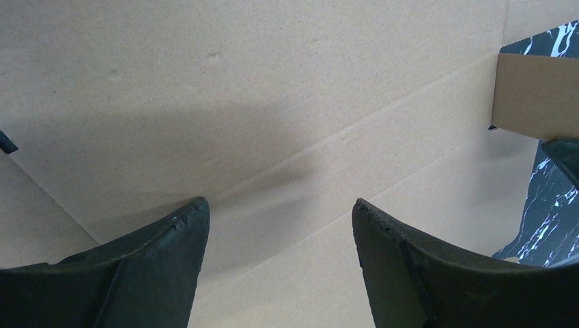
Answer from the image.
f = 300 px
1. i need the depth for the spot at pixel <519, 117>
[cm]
Roughly 20.0 cm from the viewpoint.
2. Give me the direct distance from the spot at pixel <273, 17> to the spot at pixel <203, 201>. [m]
Close to 0.088 m.
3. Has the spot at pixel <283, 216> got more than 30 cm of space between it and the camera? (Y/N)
N
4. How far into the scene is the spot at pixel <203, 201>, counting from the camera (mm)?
That's 141 mm.
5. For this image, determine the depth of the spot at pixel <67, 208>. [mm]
Roughly 123 mm from the viewpoint.
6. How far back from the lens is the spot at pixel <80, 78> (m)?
Roughly 0.106 m.
